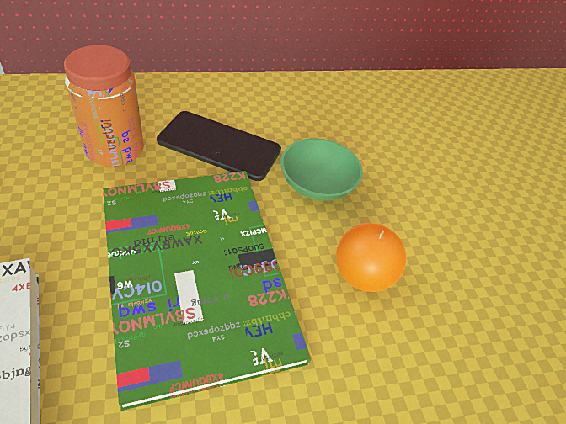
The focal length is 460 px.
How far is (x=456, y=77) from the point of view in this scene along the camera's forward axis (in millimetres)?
742

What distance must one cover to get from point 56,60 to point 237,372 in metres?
0.81

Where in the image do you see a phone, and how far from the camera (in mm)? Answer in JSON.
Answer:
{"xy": [220, 145], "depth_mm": 555}

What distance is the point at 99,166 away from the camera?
0.52 m

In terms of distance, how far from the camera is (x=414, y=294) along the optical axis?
460 millimetres

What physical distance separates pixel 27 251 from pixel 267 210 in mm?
244

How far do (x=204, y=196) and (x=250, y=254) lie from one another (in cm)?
8.9

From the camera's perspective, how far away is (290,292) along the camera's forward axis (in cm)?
44.2

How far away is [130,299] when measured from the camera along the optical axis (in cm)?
40.1

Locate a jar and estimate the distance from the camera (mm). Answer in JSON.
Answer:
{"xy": [104, 104], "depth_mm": 451}

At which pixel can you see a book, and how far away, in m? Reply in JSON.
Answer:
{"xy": [194, 289], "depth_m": 0.415}

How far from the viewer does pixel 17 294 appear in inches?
14.75

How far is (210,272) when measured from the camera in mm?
429

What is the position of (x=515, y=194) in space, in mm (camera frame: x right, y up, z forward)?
(290, 21, 576)

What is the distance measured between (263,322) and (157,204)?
0.17m

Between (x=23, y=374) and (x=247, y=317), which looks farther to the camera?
(x=247, y=317)

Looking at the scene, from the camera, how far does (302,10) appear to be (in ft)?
3.06

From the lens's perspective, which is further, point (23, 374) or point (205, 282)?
point (205, 282)

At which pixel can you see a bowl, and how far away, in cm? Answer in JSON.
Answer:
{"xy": [321, 169], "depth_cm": 55.5}

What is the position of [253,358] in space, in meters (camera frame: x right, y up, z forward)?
(-0.025, -0.123, 0.380)
